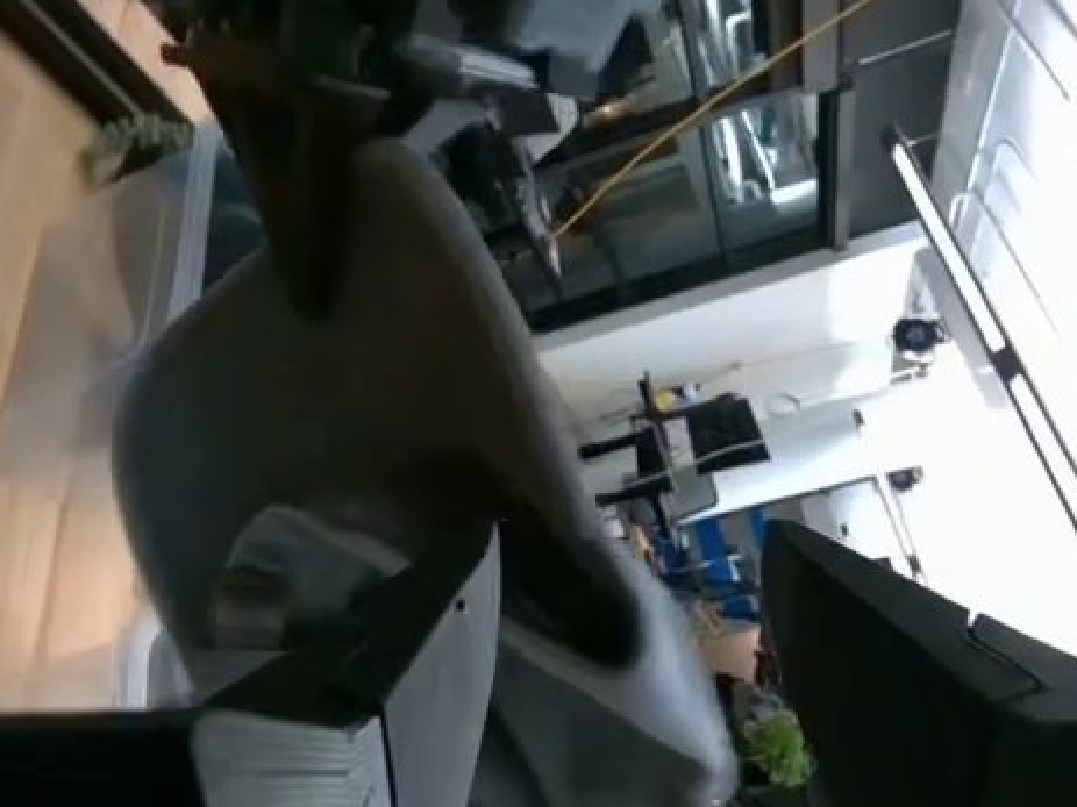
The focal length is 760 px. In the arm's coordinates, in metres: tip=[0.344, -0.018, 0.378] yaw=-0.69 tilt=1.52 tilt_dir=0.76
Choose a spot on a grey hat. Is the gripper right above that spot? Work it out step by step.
Grey hat: at (373, 398)
Going straight down, the gripper lands: left of the picture
Gap right in the picture ≈ -0.003 m
Gap up in the picture ≈ 0.093 m
Picture right, in the arm's axes = (cos(yaw), sin(yaw)) = (cos(-0.69), sin(-0.69)) = (0.771, -0.637)
Picture up, in the arm's axes = (-sin(yaw), cos(yaw)) = (0.637, 0.771)
Move = gap right × picture right + gap up × picture up = -0.003 × (0.771, -0.637) + 0.093 × (0.637, 0.771) = (0.057, 0.074) m
New position = tip + move = (0.344, -0.018) + (0.057, 0.074) = (0.401, 0.056) m
Length of the move = √(0.057² + 0.074²) = 0.093 m
Lined up (within 0.02 m)? 0.093 ≥ 0.02, so no
